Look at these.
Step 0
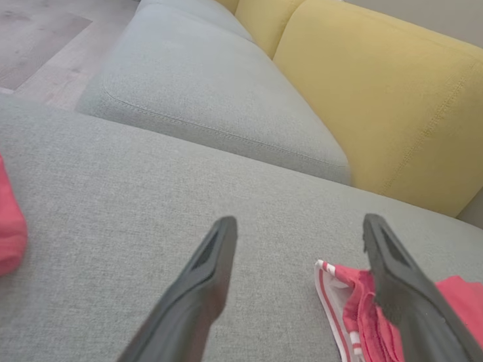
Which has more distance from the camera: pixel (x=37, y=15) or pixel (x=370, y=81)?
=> Pixel (x=37, y=15).
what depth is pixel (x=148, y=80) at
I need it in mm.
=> About 620 millimetres.
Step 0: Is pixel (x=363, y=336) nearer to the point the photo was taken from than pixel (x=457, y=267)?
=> Yes.
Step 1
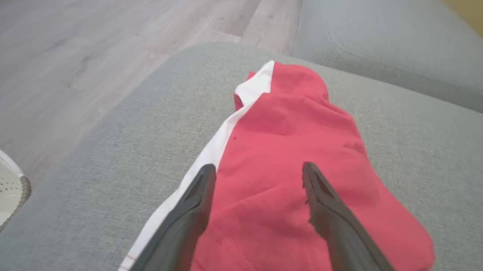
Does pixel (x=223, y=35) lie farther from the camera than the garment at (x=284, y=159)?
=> Yes.
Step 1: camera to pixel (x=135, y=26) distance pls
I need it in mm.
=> About 1086 millimetres.
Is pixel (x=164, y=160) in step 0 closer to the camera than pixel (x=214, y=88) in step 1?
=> No.
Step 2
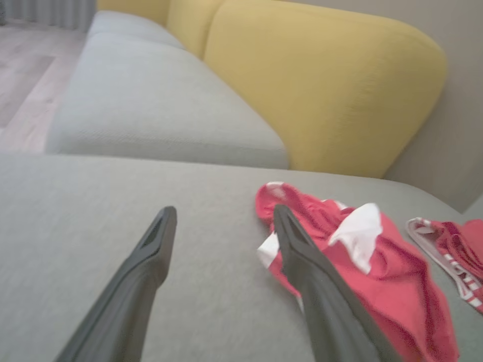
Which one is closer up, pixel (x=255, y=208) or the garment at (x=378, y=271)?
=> The garment at (x=378, y=271).
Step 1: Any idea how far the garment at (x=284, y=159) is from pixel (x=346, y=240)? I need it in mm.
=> About 80 millimetres.
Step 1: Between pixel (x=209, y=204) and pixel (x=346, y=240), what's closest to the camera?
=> Pixel (x=346, y=240).
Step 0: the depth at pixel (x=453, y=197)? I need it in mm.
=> About 722 millimetres.
